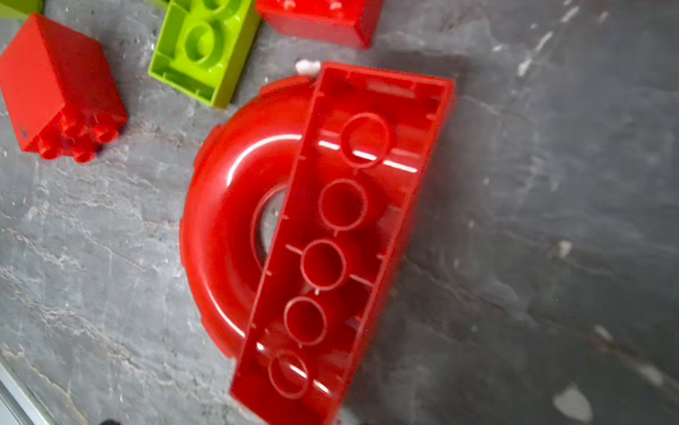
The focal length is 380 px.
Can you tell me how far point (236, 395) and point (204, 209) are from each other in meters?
0.054

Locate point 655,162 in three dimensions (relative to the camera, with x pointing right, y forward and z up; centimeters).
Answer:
(6.8, 10.8, 1.0)

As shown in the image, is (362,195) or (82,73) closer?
(362,195)

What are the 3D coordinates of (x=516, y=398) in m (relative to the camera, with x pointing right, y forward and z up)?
(0.045, 0.116, -0.047)

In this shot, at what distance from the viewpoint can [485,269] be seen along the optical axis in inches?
4.57

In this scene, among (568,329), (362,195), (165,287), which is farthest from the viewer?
(165,287)

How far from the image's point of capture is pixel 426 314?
0.393 ft

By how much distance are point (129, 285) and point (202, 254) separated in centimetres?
5.8

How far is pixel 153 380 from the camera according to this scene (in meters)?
0.145

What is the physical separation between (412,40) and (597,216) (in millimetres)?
63

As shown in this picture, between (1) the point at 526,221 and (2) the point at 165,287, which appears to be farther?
(2) the point at 165,287

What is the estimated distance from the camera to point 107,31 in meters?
0.148

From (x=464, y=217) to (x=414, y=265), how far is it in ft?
0.060

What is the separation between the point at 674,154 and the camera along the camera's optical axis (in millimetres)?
107

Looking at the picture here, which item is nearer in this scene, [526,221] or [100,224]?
[526,221]

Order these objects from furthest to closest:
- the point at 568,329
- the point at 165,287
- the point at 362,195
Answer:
the point at 165,287, the point at 568,329, the point at 362,195

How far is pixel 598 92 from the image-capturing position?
11.0 centimetres

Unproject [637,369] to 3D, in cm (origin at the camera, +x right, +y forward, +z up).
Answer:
(6.7, 11.0, -3.5)

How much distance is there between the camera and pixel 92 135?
13.8 centimetres

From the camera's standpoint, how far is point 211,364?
0.452ft

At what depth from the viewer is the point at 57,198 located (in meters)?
0.157

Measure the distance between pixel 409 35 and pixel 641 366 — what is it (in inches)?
3.80

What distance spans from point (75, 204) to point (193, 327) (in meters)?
0.082
